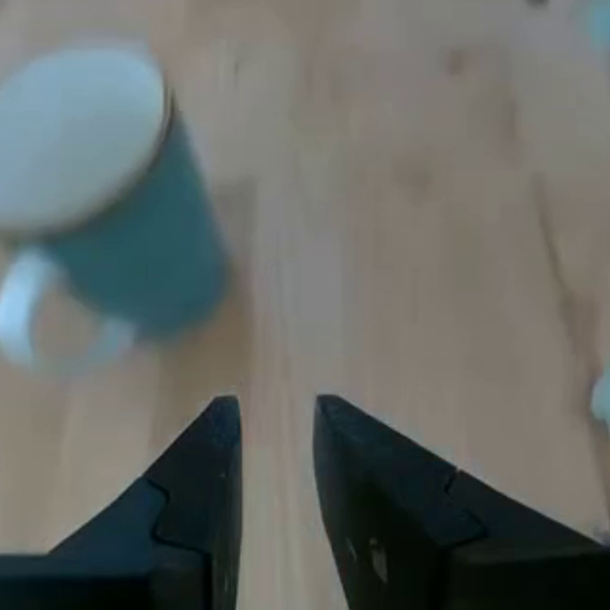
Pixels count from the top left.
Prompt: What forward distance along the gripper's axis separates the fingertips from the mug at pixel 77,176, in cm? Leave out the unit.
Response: 12.6

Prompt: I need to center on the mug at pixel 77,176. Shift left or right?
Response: left

